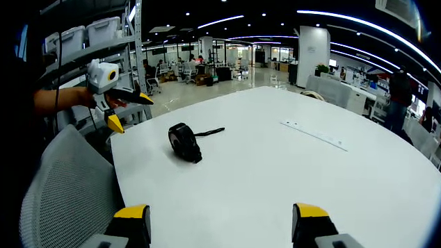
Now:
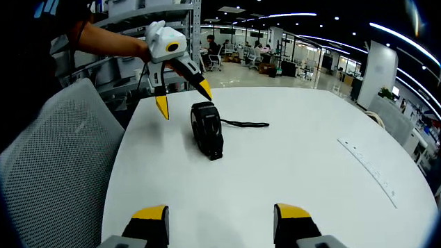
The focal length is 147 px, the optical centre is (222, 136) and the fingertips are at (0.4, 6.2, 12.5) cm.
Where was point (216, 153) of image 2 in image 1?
[197, 157]
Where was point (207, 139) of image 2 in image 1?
[190, 148]
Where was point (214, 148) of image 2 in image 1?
[195, 153]
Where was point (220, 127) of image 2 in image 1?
[194, 138]
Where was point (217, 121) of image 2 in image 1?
[193, 135]
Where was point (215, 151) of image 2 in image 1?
[196, 156]
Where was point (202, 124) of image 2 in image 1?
[183, 140]
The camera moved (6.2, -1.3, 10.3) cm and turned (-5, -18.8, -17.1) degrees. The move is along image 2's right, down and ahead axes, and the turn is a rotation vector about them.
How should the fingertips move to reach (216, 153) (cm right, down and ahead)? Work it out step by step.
Match in image 1: (197, 157)
Lens distortion: small
With the camera's turn undone = (197, 157) rotated by (5, 18.8, 17.1) degrees = (242, 143)
Disparity in x = 242 - 216 = 26 px
Pixels from centre = 242 - 222 = 20 px
Depth = (focal length × move right - pixels from centre × move ahead) / disparity = (147 × 6.2 - 20 × 10.3) / 26 = (911.4 - 206) / 26 = 705.4 / 26 = 27.1 cm
Right of the camera = (x - centre x) × depth / focal length = (216 - 222) × 27.1 / 147 = -1.1 cm
Down from the camera = (y - centre y) × depth / focal length = (153 - 136) × 27.1 / 147 = 3.1 cm
From the fingertips = (right, down, depth) - fingertips = (-1.1, 3.1, 27.1) - (0.4, 6.2, 12.5) = (-1.5, -3.1, 14.6) cm
Would closing now pinch that exact spot? no
